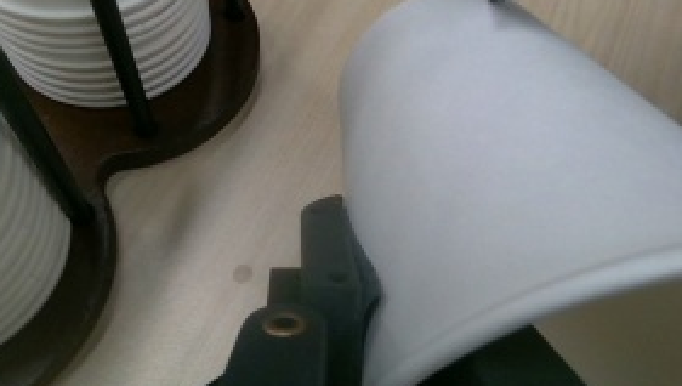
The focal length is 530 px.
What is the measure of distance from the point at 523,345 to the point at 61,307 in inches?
5.38

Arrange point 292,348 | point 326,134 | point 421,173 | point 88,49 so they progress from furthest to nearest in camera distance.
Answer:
point 326,134 > point 88,49 > point 421,173 > point 292,348

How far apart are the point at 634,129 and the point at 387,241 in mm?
38

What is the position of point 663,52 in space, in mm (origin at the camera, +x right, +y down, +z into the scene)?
(147, -64, 252)

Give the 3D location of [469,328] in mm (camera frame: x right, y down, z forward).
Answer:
(16, 17, 65)

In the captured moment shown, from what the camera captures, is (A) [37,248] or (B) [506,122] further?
(A) [37,248]

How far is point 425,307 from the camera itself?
0.072 m

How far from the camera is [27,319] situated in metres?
0.146

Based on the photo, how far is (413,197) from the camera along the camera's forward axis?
0.083m

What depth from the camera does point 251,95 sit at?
21.2 centimetres

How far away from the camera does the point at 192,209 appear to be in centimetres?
18.4

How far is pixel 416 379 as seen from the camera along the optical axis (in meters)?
0.069

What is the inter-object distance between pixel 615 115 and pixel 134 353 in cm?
14.4

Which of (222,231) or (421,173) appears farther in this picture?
(222,231)

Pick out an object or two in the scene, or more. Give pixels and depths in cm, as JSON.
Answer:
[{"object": "cup", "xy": [566, 195], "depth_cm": 6.9}]

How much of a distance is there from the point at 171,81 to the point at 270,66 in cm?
4.6

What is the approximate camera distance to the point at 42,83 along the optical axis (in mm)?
177

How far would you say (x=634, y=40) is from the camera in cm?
25.4
